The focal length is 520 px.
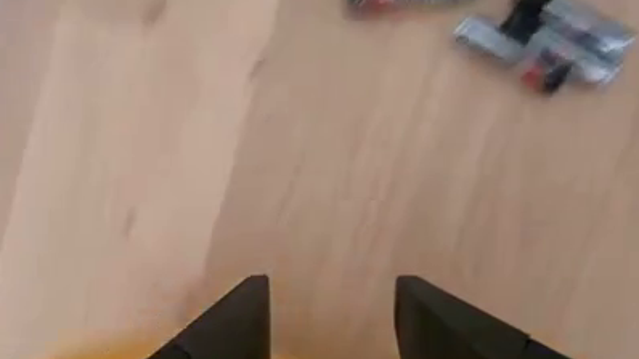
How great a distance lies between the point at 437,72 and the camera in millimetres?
204

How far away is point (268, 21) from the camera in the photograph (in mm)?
211

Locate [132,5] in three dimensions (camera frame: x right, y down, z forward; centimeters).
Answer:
(-7.8, -7.2, 21.7)

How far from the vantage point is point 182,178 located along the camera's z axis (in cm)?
21.3

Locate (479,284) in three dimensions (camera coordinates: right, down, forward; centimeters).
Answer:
(6.1, 4.0, 20.0)

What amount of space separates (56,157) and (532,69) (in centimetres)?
19.3

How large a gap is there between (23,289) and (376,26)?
18.7cm

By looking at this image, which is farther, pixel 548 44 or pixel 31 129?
pixel 31 129

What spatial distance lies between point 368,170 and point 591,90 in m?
0.086

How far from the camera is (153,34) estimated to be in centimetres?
21.6

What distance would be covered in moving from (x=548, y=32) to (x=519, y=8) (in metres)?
0.013

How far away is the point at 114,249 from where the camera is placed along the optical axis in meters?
0.215

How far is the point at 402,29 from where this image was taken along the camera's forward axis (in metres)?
0.205

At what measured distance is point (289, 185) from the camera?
0.208 meters

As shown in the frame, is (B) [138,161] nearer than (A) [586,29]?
No

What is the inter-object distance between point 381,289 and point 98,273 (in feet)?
0.391

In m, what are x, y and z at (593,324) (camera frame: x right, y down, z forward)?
(0.102, 0.054, 0.195)

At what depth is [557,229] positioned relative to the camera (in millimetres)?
198

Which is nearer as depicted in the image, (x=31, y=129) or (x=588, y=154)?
(x=588, y=154)

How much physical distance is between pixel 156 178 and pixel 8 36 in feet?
0.301

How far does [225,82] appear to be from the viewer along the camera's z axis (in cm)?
21.2
